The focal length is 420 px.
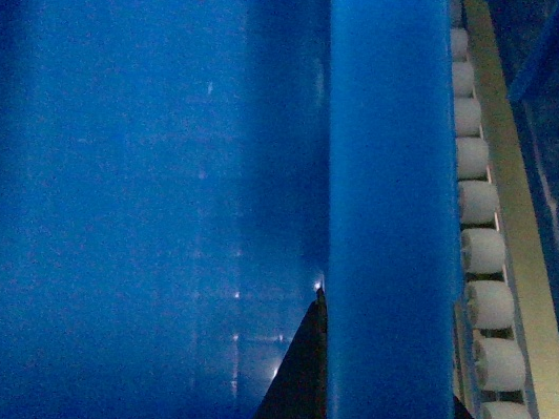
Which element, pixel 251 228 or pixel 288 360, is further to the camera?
pixel 251 228

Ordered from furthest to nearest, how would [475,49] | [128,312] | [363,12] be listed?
[475,49] → [128,312] → [363,12]

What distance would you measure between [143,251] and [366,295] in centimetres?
17.6

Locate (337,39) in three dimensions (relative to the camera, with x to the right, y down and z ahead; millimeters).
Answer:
(9, -25, 62)

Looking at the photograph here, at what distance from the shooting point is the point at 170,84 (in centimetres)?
23.6

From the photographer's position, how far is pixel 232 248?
0.215 m

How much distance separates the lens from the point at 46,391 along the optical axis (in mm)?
215

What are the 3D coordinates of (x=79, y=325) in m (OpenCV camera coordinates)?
(-0.098, 0.057, 0.210)

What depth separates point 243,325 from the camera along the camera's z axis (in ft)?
0.698

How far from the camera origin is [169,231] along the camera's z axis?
217 millimetres

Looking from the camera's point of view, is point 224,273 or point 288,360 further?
point 224,273

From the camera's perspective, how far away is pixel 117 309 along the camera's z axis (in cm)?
21.0

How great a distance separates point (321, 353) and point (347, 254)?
0.024 metres

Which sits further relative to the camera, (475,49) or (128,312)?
(475,49)

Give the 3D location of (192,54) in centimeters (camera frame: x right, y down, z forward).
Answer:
(-4.8, -8.7, 23.8)

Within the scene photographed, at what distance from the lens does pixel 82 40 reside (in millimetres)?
245

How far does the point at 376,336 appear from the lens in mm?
59

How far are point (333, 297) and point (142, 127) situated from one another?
0.198 m

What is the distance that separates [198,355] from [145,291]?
4.1cm

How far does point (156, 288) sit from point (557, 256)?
24.6 centimetres

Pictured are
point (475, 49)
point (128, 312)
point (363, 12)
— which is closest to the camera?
point (363, 12)

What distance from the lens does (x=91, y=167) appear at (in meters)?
0.229

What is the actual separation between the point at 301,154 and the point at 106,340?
0.135 metres
